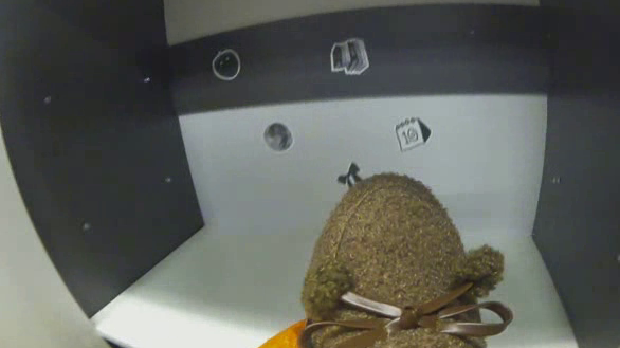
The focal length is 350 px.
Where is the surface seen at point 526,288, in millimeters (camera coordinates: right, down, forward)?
(211, 126, 264)

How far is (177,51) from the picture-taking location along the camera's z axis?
438 mm

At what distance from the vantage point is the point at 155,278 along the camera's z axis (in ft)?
1.252

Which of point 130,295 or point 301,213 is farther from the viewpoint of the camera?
point 301,213

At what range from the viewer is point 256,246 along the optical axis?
444mm

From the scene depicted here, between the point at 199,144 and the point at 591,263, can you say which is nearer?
the point at 591,263

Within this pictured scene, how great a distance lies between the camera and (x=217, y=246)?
456mm

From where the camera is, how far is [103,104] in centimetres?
34.3

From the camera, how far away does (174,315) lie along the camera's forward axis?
0.993 ft

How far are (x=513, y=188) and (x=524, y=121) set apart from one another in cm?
9.3

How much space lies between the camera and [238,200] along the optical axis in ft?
1.604

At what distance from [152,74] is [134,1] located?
0.419 ft

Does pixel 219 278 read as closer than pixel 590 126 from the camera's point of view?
No

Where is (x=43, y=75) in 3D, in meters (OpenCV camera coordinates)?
(-0.277, -0.118, 0.256)

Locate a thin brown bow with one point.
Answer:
[401,322]

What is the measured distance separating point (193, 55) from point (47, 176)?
0.272 meters

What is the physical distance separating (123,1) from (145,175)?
0.273 metres

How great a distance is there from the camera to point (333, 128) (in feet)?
1.327
